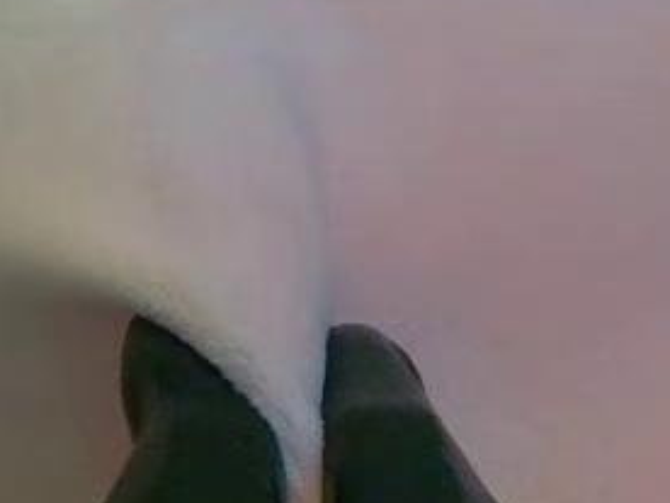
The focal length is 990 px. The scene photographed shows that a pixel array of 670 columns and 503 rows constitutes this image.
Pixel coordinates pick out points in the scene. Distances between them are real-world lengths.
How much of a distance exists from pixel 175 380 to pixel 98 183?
2.7 cm

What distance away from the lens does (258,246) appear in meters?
0.091

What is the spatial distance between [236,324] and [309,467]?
1.3 cm

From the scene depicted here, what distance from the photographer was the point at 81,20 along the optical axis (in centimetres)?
12.2

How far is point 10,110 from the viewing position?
11.1 centimetres

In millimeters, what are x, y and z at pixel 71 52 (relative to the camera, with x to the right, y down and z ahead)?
(-31, -24, 116)

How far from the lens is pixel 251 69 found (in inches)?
4.76

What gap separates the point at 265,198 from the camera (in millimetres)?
97

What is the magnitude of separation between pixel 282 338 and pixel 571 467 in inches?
1.48

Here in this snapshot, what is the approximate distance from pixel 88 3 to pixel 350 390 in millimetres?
70

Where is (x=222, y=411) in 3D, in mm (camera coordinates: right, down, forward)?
(-9, 12, 74)

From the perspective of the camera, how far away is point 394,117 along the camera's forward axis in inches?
5.32

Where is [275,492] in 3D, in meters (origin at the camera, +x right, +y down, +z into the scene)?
(-0.004, 0.017, 0.070)

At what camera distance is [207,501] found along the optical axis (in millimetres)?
66

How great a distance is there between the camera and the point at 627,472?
10.4 centimetres

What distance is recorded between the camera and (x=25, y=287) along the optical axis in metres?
0.096
